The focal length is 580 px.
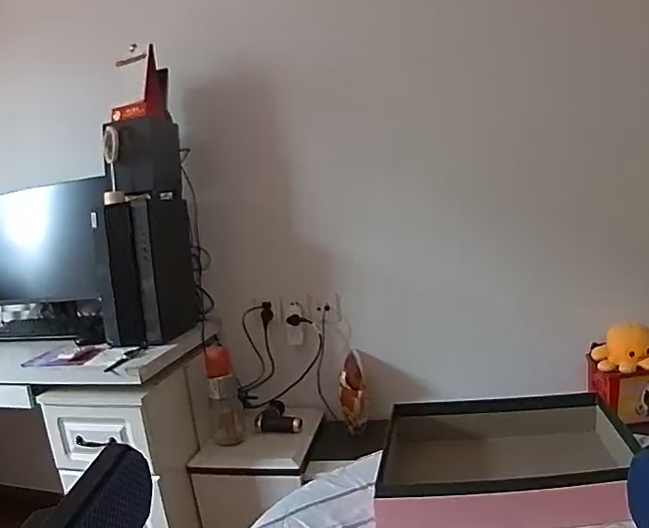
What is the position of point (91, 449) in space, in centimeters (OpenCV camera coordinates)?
(-55.2, 42.4, 121.7)

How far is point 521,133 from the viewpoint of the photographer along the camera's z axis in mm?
1544

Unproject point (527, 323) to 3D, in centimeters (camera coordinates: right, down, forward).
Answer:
(57.9, 17.1, 157.6)

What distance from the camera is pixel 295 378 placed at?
1.673 meters

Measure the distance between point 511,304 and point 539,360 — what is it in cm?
18.9

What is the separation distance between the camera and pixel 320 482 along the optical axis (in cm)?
64.9

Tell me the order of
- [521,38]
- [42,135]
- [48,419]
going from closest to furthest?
[48,419]
[521,38]
[42,135]

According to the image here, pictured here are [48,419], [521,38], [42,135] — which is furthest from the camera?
[42,135]

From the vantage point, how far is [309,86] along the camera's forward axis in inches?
64.00

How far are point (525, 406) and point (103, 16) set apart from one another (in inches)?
69.44

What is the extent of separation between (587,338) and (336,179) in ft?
2.848

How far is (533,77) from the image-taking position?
1.528 m

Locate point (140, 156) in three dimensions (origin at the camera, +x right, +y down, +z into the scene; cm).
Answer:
(-47.9, -27.7, 142.4)

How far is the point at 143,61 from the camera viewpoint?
143.9 cm

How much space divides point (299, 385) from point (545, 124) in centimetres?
104.6

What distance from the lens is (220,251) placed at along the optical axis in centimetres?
169.5

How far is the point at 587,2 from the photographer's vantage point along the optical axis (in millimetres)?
1485

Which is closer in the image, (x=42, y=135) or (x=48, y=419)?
(x=48, y=419)

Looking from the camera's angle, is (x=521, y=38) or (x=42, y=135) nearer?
(x=521, y=38)

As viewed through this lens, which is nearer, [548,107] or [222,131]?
[548,107]

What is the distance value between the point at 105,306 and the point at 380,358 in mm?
780

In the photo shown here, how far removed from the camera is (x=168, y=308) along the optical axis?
4.739 feet

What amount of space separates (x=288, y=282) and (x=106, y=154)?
0.630 meters
